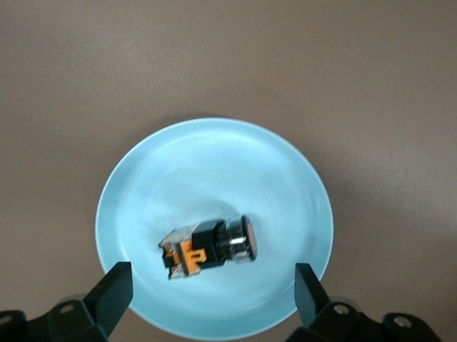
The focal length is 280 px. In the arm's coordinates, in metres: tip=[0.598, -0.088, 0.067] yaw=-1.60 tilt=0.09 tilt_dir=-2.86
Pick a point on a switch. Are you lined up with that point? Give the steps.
Switch: pixel (211, 245)
Spot straight below the gripper: (214, 253)
Offset right in the image ≈ -0.002 m
Offset up in the image ≈ 0.007 m
Image right, in the arm's axes = (cos(yaw), sin(yaw)) = (cos(-1.60), sin(-1.60)) = (-0.029, -1.000)
Image up, in the arm's axes = (-sin(yaw), cos(yaw)) = (1.000, -0.029)
Move = offset right · image right + offset up · image up = -0.002 · (-0.029, -1.000) + 0.007 · (1.000, -0.029) = (0.007, 0.002) m
Goal = tip + move = (0.598, -0.088) + (0.007, 0.002) = (0.605, -0.086) m
Length of the move = √(0.007² + 0.002²) = 0.007 m
Lined up (within 0.02 m)? 0.007 < 0.02, so yes
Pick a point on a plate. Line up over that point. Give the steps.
Plate: pixel (213, 164)
Spot straight below the gripper: (214, 253)
Offset right in the image ≈ 0.000 m
Offset up in the image ≈ 0.059 m
Image right, in the arm's axes = (cos(yaw), sin(yaw)) = (cos(-1.60), sin(-1.60)) = (-0.029, -1.000)
Image up, in the arm's axes = (-sin(yaw), cos(yaw)) = (1.000, -0.029)
Move = offset right · image right + offset up · image up = 0.000 · (-0.029, -1.000) + 0.059 · (1.000, -0.029) = (0.059, -0.002) m
Goal = tip + move = (0.598, -0.088) + (0.059, -0.002) = (0.657, -0.090) m
Length of the move = √(0.059² + (-0.002)²) = 0.059 m
Lined up already (within 0.02 m)? 0.059 ≥ 0.02, so no
